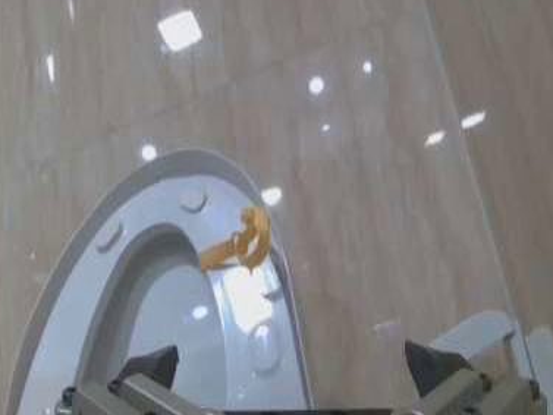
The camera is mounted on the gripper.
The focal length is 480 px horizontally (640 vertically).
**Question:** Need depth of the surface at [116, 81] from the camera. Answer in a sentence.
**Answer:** The surface at [116, 81] is at a depth of 105.8 cm.

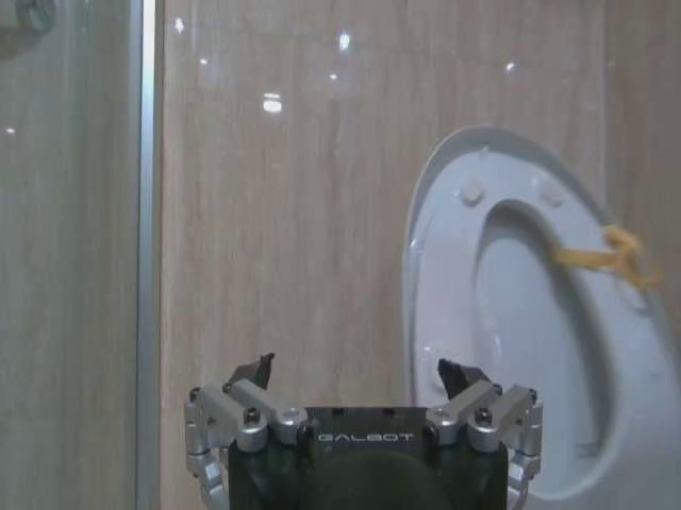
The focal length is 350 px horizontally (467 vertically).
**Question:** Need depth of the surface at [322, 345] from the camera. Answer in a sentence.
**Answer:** The surface at [322, 345] is at a depth of 68.8 cm.

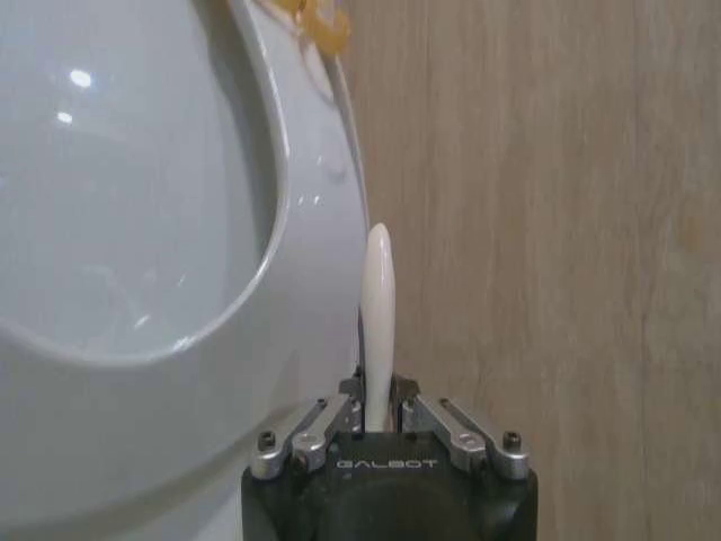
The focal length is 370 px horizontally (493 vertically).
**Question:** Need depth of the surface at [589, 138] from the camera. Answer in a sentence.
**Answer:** The surface at [589, 138] is at a depth of 45.5 cm.

